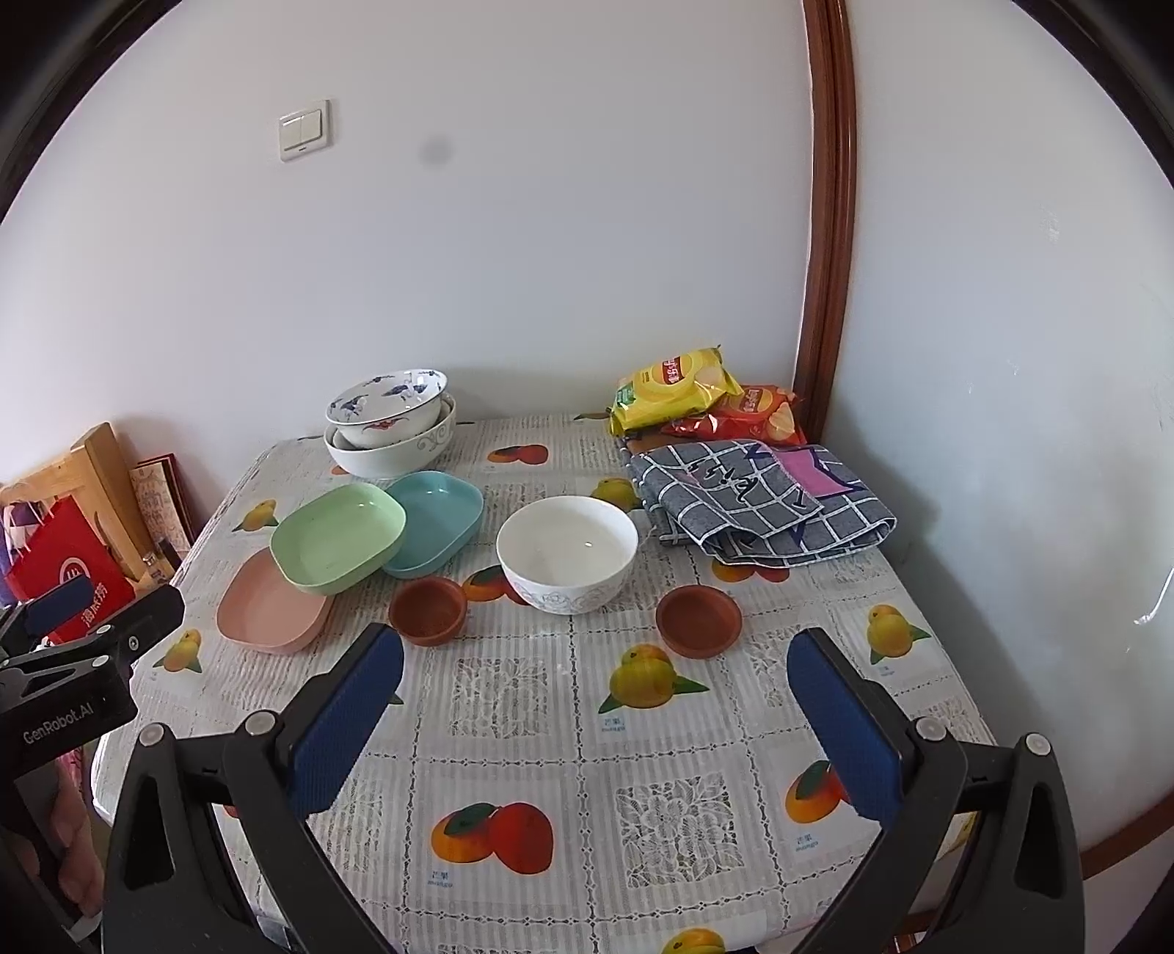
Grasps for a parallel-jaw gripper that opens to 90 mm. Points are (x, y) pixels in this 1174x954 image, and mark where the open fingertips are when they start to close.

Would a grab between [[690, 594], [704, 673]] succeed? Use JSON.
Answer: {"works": true}

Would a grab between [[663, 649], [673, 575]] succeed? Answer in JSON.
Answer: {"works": false, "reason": "finger_hits_object"}

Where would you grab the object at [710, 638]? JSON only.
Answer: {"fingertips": [[645, 619], [745, 643]]}

